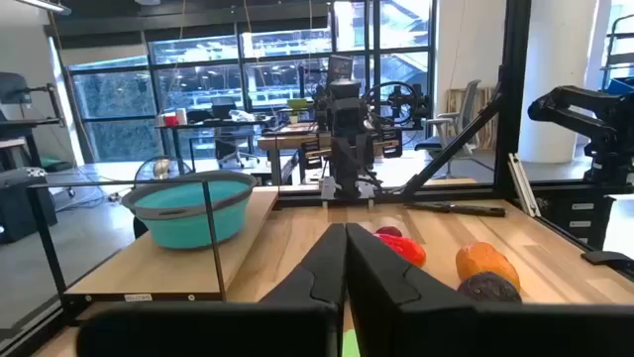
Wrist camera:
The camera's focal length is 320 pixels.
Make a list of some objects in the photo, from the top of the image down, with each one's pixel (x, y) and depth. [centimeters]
1. gray office chair: [447, 126], 340.1 cm
2. gray office chair: [228, 139], 431.3 cm
3. teal plastic basin: [173, 212], 40.6 cm
4. orange vegetable: [473, 259], 40.5 cm

